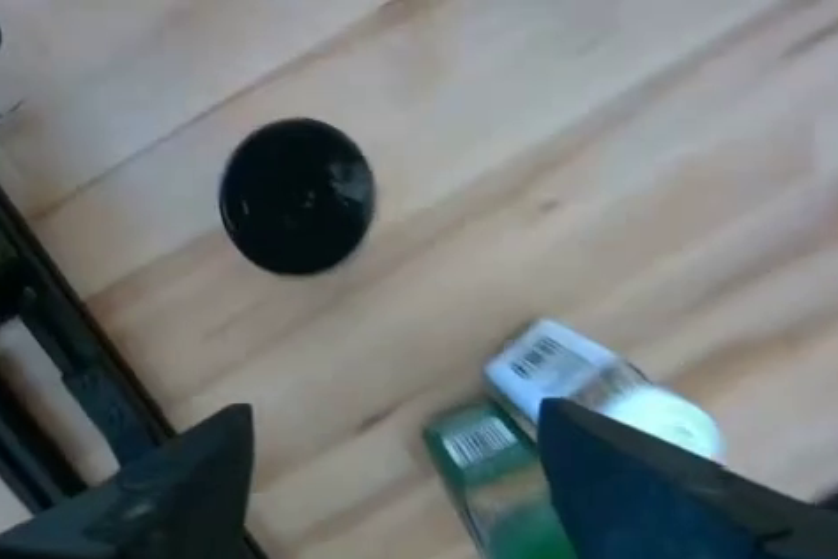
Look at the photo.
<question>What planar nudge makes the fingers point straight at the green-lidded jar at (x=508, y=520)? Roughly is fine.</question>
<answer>Right 53 mm; down 86 mm.</answer>
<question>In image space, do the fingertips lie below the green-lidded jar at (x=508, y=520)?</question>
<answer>No.</answer>
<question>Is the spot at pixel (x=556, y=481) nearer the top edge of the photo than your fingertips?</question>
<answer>No.</answer>
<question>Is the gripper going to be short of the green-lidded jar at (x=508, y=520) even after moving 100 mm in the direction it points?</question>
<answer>No.</answer>
